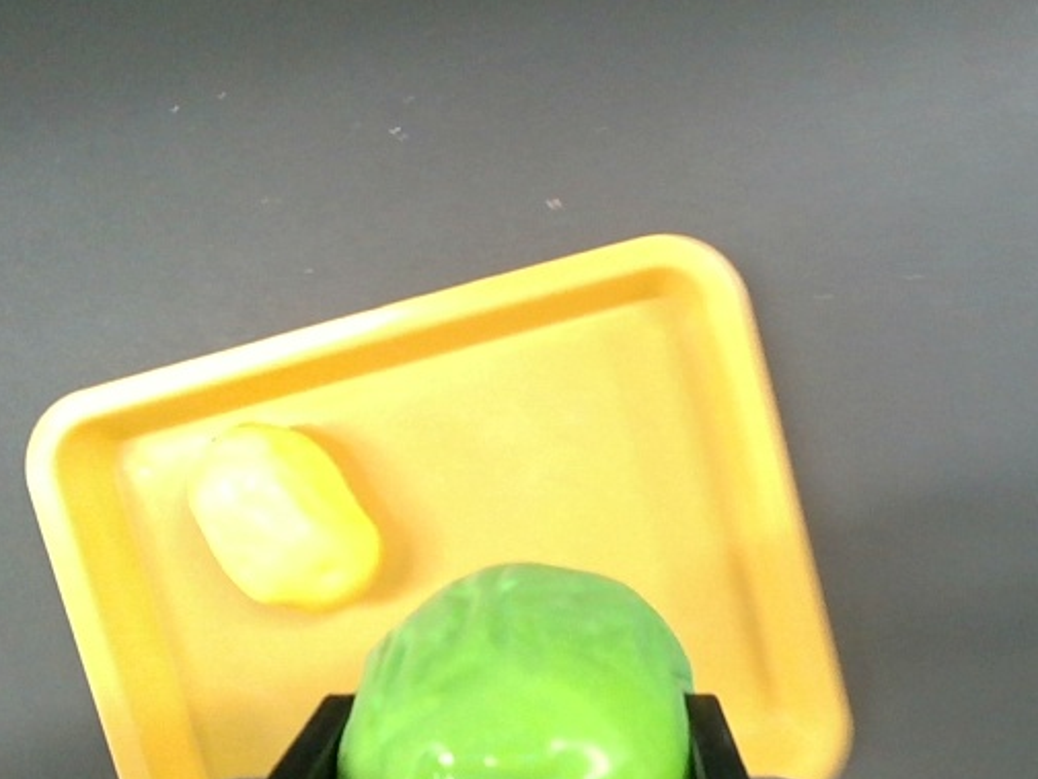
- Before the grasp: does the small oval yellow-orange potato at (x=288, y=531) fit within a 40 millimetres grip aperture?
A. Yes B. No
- B
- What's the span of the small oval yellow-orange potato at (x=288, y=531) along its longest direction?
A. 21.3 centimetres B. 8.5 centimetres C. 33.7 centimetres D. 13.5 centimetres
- B
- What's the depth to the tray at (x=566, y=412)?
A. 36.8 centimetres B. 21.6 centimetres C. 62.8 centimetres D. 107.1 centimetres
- A
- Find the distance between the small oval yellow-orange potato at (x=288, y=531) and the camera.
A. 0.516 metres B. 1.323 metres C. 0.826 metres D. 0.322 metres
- D
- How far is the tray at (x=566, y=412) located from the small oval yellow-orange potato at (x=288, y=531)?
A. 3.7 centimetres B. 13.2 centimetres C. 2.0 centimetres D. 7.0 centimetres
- B
